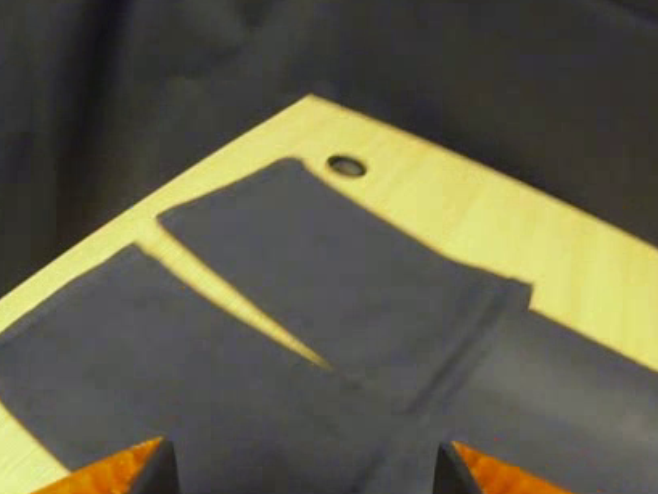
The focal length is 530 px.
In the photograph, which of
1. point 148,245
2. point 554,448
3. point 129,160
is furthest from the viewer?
point 129,160

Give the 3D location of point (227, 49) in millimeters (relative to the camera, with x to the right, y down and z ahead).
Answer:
(-186, -416, 877)

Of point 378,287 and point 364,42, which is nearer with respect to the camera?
point 378,287

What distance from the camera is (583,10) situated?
21.63 inches

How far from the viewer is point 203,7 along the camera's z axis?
82.0cm

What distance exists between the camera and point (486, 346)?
18.74 inches

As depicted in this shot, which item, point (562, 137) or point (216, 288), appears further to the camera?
point (562, 137)

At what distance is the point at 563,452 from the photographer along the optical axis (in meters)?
0.390

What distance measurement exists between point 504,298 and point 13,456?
498 millimetres

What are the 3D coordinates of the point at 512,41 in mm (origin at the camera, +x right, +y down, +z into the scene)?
(259, -324, 636)

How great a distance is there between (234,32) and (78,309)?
67.0 cm

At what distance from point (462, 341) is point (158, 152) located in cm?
79.5

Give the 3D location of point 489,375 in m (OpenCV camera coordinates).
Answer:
(0.149, 0.136, 0.449)

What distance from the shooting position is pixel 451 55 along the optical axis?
0.704m

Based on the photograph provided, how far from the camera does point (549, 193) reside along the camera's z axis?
2.502 feet

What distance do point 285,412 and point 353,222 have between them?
280 millimetres

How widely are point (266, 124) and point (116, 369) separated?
48.7 centimetres

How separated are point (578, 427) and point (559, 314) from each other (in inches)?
6.66

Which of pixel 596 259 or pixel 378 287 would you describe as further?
pixel 596 259

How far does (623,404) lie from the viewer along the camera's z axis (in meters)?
0.441

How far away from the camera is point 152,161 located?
102.6cm

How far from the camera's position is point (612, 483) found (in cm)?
36.6

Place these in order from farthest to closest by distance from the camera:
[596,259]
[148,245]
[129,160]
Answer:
[129,160] > [596,259] > [148,245]
